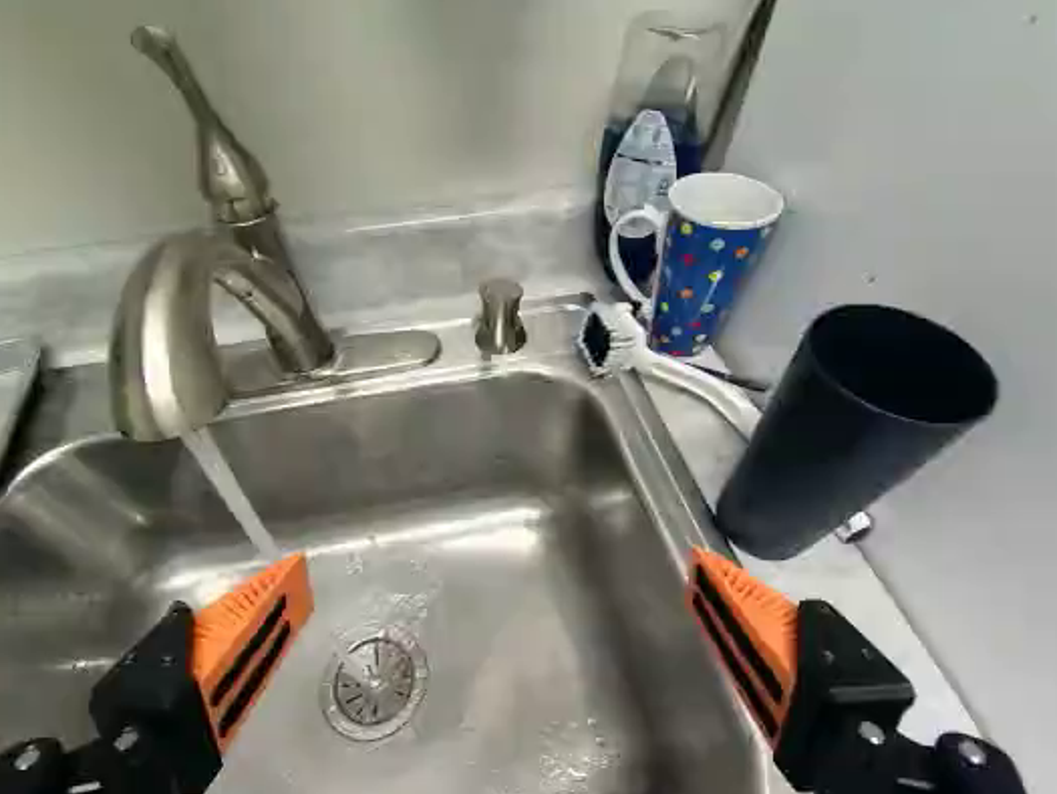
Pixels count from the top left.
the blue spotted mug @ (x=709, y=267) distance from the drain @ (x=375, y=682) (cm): 51.5
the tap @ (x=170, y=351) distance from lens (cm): 21.5
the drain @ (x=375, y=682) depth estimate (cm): 51.3
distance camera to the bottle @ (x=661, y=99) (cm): 39.2
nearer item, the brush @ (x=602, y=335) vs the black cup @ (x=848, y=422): black cup
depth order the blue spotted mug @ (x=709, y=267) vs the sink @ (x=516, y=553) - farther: sink
